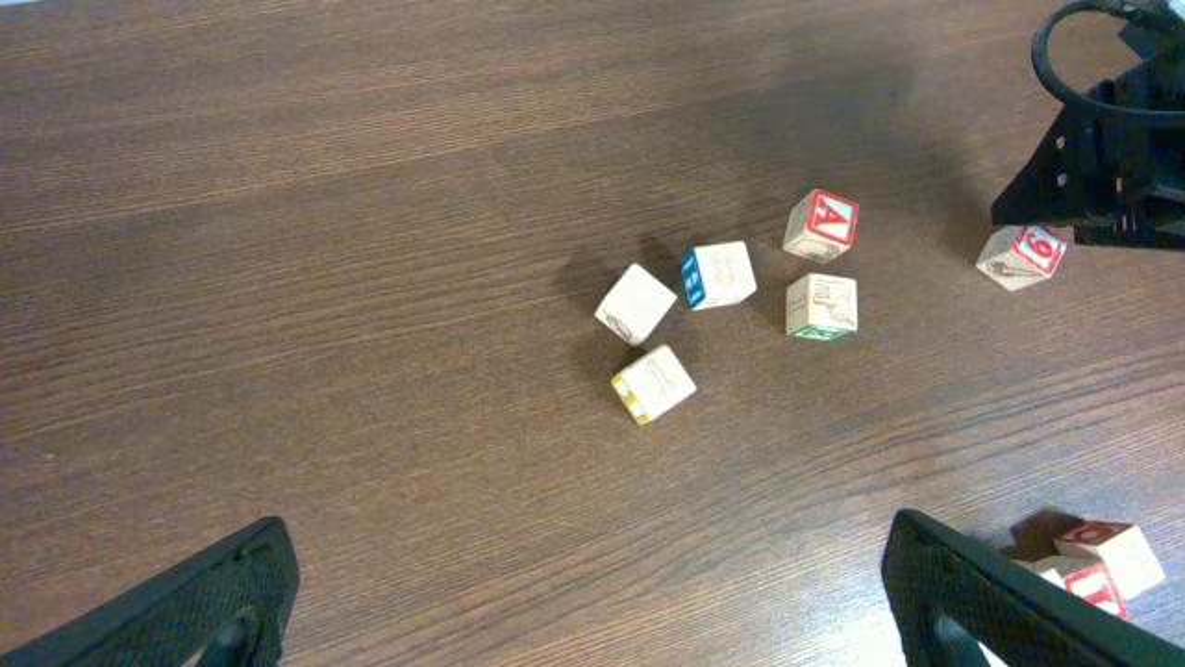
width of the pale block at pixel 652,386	0.036 meters
